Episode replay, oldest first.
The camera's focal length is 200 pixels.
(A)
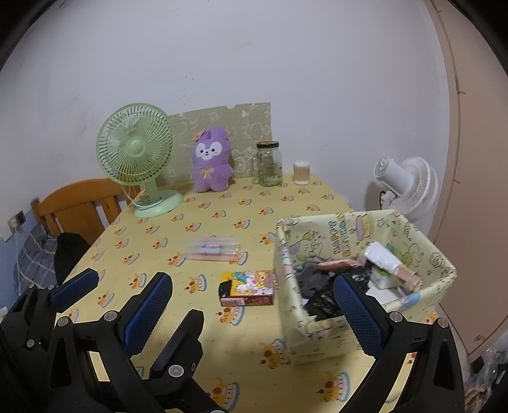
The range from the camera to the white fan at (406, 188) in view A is 22.7 inches.
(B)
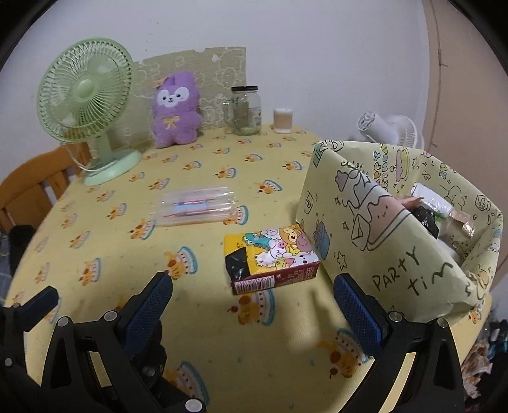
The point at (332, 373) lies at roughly 3.8 inches from the camera.
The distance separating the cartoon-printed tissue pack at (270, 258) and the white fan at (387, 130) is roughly 27.5 inches.
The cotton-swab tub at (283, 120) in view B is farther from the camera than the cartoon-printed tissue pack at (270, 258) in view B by 13.7 inches.
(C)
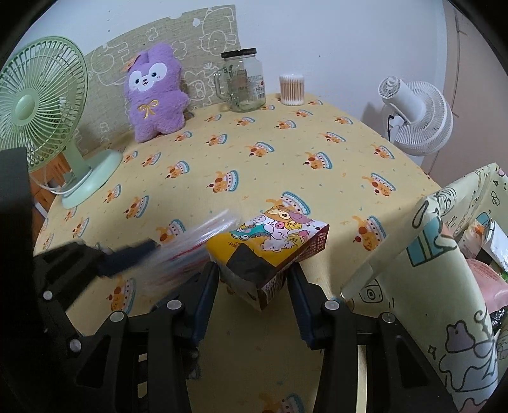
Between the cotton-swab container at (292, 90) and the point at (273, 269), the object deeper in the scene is the cotton-swab container at (292, 90).
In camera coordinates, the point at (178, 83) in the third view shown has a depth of 12.5 inches.
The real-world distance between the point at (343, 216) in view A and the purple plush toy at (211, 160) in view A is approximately 18.7 inches.
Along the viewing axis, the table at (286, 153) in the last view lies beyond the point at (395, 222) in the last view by 3.6 inches.
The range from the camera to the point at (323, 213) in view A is 18.0 inches.
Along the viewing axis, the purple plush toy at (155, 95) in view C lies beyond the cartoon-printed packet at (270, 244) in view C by 7.2 inches.
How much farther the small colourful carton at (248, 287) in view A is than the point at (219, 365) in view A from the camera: 3.1 inches.
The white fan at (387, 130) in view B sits 20.9 inches from the camera.
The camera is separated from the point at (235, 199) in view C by 8.0 inches.
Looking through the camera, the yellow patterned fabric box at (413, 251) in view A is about 7.8 inches away.
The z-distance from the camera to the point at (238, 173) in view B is 12.8 inches.
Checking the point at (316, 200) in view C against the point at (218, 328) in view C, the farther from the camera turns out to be the point at (316, 200) in view C.
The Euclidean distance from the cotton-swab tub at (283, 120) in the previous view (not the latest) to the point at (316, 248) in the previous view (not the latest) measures 17.9 inches.
